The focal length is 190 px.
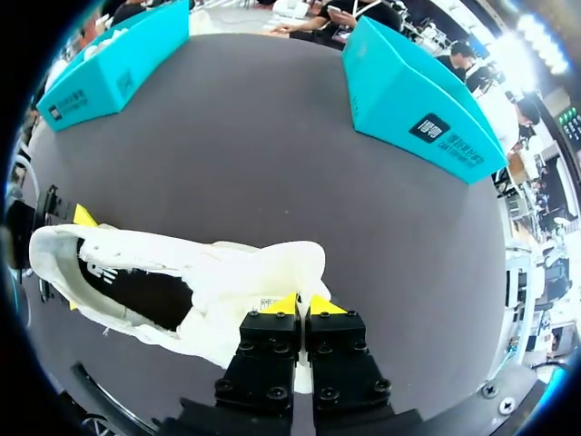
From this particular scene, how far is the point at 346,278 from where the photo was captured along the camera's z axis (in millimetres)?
204

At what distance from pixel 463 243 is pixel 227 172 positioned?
427 millimetres

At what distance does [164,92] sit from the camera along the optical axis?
197 millimetres

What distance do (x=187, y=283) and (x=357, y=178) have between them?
23.0 cm

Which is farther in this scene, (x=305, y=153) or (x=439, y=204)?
(x=439, y=204)

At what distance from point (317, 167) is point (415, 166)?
191mm

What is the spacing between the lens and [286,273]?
133mm

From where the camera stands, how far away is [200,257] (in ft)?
0.47

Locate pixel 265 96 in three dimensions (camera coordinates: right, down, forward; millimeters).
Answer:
(-58, -192, 239)

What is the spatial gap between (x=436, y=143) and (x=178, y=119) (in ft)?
1.32

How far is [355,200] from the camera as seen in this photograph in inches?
9.12

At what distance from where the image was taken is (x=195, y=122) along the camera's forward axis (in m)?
0.20

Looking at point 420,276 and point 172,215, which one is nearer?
point 172,215

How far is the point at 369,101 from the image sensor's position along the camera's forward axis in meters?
0.22

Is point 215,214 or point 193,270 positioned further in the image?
point 215,214

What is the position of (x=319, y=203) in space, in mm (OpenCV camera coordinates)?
(17, -22, 217)

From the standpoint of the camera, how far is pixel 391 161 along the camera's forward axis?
27.0cm
